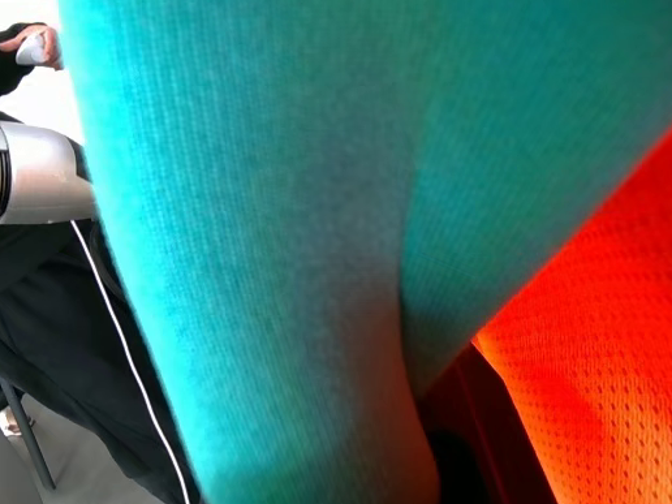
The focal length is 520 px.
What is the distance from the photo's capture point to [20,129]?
31.6 cm

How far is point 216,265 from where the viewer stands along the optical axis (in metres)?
0.052

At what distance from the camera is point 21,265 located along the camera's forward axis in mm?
749

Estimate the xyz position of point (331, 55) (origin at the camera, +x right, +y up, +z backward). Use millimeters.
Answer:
(0, 18, -47)

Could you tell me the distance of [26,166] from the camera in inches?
12.22

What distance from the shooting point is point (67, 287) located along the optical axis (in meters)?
0.787

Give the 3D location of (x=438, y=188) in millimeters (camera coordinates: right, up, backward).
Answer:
(11, 7, -56)

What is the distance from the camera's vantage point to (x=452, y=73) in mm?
51

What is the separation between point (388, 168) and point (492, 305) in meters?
0.022

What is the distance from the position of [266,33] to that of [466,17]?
20 mm

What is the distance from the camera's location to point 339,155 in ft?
0.166

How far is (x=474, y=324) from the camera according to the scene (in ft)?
0.207

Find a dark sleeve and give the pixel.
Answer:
(4,65)

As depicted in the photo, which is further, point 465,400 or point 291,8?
point 465,400

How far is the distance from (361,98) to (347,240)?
1.4cm

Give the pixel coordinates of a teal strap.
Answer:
[255,180]

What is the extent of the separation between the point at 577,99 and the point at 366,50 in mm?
23
